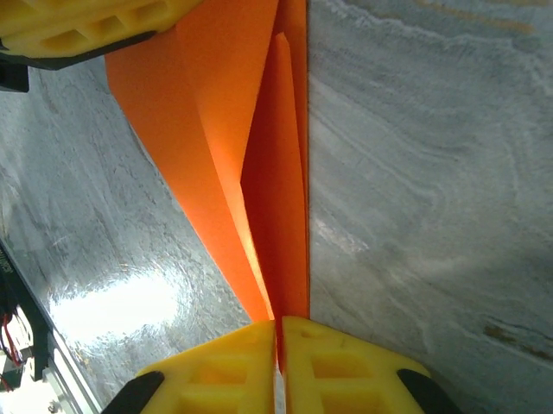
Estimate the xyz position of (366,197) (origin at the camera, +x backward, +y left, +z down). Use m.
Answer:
(-0.073, -0.019, -0.002)

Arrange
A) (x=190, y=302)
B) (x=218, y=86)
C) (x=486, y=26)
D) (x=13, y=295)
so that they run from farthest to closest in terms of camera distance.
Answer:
1. (x=13, y=295)
2. (x=190, y=302)
3. (x=218, y=86)
4. (x=486, y=26)

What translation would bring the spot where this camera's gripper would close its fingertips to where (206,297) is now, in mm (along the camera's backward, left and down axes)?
(-25, 26, -4)

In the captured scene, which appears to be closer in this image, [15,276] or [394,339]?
[394,339]

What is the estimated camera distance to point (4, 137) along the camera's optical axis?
0.258m

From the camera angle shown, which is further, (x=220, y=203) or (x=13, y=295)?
(x=13, y=295)

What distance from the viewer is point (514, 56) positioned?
0.053 metres

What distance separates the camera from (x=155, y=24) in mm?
96

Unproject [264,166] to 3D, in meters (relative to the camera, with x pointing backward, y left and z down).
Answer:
(-0.089, 0.003, -0.011)

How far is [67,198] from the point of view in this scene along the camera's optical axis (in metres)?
0.191

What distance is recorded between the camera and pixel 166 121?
11.6 centimetres

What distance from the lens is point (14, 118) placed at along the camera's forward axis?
0.233m

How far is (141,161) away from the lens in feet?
0.432

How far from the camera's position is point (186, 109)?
10.7cm

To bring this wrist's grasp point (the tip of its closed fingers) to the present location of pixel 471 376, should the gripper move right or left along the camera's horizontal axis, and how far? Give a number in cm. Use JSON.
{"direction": "right", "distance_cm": 3.7}

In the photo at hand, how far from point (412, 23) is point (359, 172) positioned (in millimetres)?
30

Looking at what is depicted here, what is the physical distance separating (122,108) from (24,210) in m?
0.185

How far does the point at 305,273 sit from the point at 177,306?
2.72 inches

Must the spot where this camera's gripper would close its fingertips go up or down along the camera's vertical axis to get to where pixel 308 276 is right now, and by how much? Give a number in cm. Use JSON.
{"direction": "up", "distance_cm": 1.8}

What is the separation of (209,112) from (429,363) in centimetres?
8.5

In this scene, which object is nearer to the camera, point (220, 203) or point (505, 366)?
point (505, 366)

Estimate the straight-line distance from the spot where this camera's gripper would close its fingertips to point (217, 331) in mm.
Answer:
34

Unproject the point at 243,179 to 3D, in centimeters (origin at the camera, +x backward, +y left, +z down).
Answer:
(-9.6, 1.0, -0.8)

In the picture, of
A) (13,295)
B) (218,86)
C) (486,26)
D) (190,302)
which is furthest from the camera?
(13,295)

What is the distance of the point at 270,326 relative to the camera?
3.30 inches

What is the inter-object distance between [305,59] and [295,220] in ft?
0.125

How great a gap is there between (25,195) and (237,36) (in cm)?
24.1
